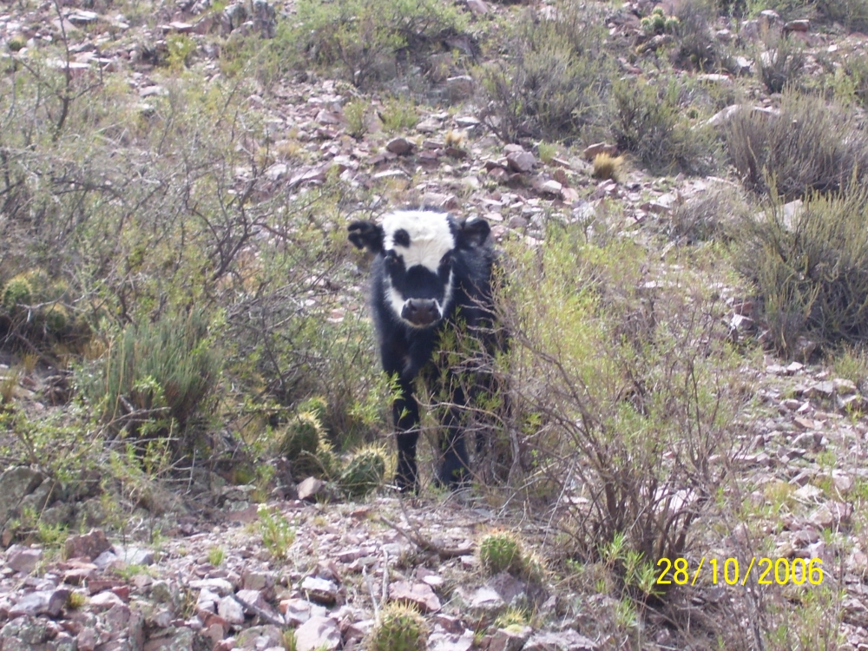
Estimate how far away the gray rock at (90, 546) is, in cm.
393.6
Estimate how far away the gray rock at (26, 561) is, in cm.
373.6
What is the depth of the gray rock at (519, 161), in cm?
1162.5
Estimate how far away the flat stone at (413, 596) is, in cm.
394.3
